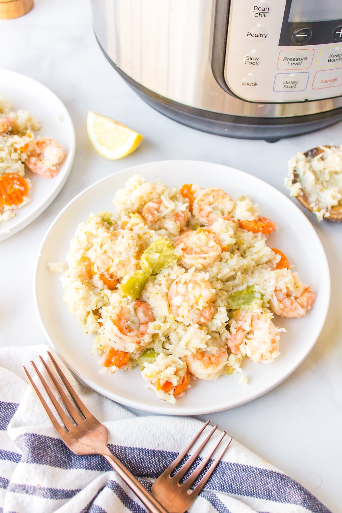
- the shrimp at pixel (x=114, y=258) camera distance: 584 mm.
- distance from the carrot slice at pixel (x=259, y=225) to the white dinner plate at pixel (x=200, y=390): 160 mm.
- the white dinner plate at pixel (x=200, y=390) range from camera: 559 mm.
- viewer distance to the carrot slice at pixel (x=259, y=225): 620 mm.
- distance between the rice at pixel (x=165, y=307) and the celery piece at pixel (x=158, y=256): 44 mm.
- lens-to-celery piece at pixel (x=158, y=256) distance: 583 mm.
